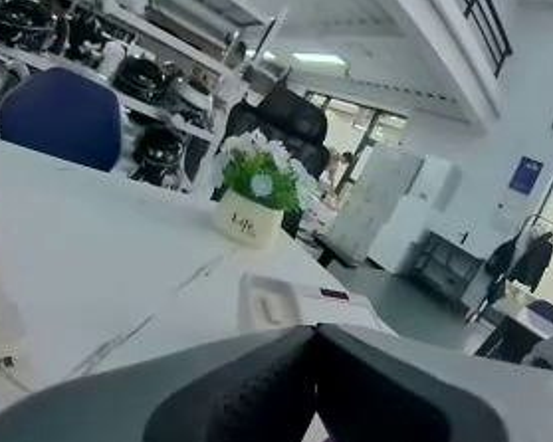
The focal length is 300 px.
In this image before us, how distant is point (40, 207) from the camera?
1.099 ft

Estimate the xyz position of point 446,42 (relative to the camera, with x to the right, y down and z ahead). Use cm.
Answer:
(158.1, -164.8, 220.6)

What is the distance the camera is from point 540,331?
987 mm

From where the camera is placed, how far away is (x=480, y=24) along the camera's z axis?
100.55 inches

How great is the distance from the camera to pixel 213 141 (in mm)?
1920

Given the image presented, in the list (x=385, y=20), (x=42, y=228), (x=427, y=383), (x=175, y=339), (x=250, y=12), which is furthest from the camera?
(x=385, y=20)

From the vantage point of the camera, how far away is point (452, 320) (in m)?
2.881

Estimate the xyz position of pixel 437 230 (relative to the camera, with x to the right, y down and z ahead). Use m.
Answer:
(2.056, 0.175, 3.551)

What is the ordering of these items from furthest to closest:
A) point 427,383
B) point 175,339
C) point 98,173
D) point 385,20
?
point 385,20
point 98,173
point 175,339
point 427,383

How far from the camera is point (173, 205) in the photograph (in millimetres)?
547

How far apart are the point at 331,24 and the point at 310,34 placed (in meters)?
0.419

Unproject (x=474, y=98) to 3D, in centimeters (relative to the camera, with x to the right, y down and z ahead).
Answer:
(227.7, -137.4, 280.1)

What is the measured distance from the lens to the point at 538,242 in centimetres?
255.3

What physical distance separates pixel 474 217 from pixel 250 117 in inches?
130.14

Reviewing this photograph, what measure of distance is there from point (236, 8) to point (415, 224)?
3087mm

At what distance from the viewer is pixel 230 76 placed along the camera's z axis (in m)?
1.745

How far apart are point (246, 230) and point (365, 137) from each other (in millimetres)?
4737

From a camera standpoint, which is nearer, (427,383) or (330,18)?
(427,383)

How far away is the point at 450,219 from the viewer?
345.4 centimetres

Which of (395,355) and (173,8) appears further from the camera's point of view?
(173,8)

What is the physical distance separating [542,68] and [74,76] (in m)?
4.761

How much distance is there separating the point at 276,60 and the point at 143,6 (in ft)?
12.754

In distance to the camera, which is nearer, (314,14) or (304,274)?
(304,274)
